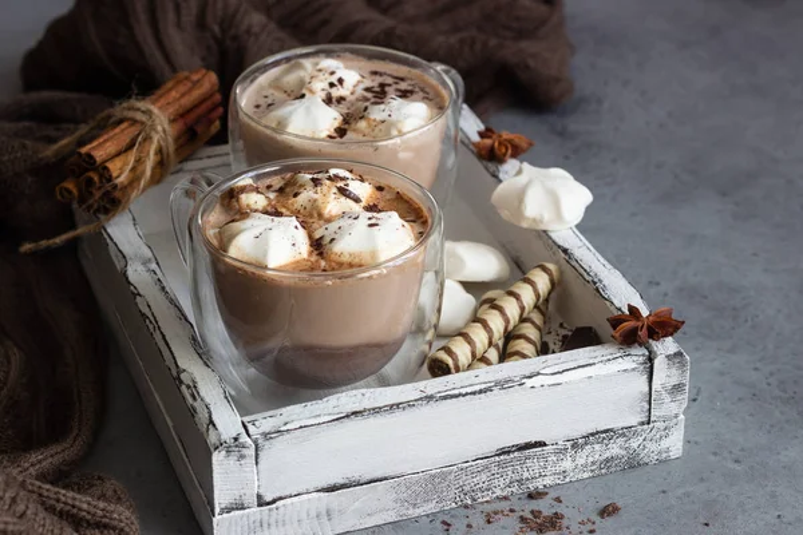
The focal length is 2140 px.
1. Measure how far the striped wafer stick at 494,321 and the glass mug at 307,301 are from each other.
9.9cm.
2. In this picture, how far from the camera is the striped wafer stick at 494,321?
85.4cm.
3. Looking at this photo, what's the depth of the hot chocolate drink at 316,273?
78.1cm.
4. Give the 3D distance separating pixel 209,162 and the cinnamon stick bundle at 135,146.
4.9cm.
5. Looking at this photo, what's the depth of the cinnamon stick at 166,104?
96.4cm.
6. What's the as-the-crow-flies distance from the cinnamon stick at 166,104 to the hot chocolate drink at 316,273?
21.1cm.
